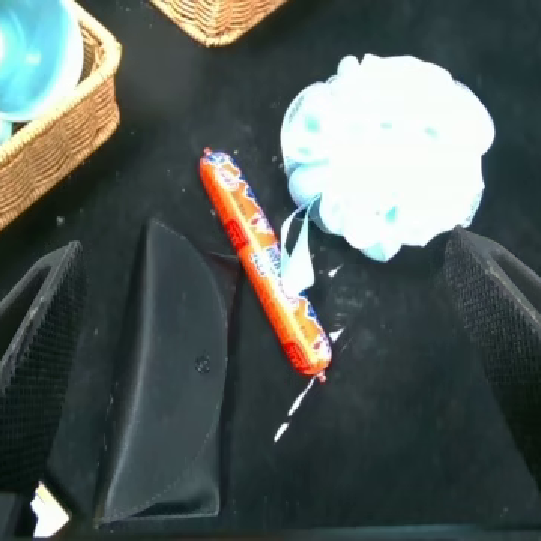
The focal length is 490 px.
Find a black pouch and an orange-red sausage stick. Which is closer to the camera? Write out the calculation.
Black pouch: at (169, 374), depth: about 26.8 cm
Orange-red sausage stick: at (263, 278), depth: about 31.2 cm
Comparison: 26.8 < 31.2
Closer: black pouch
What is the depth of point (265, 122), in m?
0.38
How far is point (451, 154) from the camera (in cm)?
29.2
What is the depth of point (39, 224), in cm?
32.2
